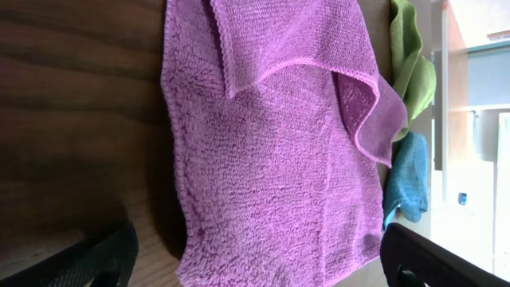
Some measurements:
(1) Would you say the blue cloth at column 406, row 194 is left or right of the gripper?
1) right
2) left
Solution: 1) right
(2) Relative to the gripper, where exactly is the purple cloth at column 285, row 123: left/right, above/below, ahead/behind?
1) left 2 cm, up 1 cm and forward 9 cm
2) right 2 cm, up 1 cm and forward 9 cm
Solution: 2) right 2 cm, up 1 cm and forward 9 cm
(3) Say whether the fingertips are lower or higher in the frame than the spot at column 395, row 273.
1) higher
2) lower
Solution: 1) higher
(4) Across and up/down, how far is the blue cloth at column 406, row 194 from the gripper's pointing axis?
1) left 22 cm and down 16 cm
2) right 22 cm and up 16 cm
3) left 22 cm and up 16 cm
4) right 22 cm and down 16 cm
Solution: 4) right 22 cm and down 16 cm
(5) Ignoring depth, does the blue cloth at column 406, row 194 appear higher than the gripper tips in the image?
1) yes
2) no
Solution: 1) yes
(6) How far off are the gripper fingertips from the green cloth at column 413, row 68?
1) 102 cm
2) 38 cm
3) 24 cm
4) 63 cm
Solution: 2) 38 cm
